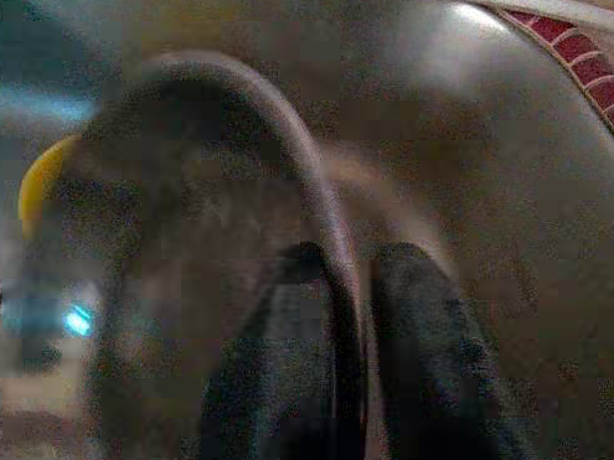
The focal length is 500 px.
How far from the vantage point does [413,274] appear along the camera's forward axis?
79mm

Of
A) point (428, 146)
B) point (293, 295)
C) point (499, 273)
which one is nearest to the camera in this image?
point (293, 295)

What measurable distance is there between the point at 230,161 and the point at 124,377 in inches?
3.50

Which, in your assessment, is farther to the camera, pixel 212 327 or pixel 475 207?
pixel 475 207

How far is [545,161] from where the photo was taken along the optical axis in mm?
247

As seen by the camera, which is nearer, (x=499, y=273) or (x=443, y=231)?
(x=499, y=273)

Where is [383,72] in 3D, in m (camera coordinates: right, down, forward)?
(0.043, -0.088, 0.277)

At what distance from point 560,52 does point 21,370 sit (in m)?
0.282

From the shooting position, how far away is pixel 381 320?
7.7 cm

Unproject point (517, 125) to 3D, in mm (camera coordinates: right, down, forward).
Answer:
(111, -55, 262)

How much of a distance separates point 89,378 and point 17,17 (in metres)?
0.180

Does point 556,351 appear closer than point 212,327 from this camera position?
No

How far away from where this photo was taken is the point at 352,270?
3.49 inches

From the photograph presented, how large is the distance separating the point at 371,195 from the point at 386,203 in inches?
0.44

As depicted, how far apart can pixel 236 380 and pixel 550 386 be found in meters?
0.214

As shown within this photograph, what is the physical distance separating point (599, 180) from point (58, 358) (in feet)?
0.777

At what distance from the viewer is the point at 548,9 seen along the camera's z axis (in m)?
0.244

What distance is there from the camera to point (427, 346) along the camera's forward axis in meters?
0.067

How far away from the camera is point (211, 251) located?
0.157m

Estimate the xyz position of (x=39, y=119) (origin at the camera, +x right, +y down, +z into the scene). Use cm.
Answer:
(-14.8, -6.1, 27.0)

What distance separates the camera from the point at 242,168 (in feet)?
0.464

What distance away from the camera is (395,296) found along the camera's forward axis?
77mm

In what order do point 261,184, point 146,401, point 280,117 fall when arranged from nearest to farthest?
point 280,117 < point 261,184 < point 146,401
